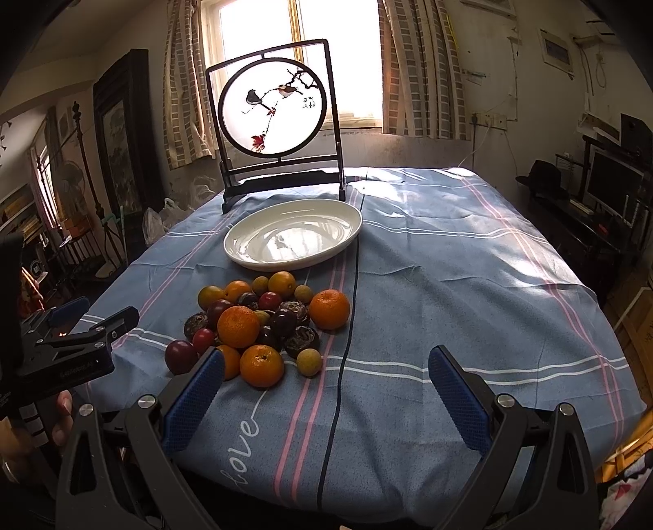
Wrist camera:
### What is the direct line distance between the surface at [161, 119] and the surface at [332, 223]? Give it in inches.
64.3 in

### Looking at this photo, what's the depth of the surface at [370, 288]? Give it in inches.
13.1 in

### Order the surface at [118, 262] and the surface at [161, 119] by distance to the camera: which is closest?
the surface at [161, 119]

### Depth-wise, the surface at [158, 215] or the surface at [200, 463]: which comes first?
the surface at [200, 463]

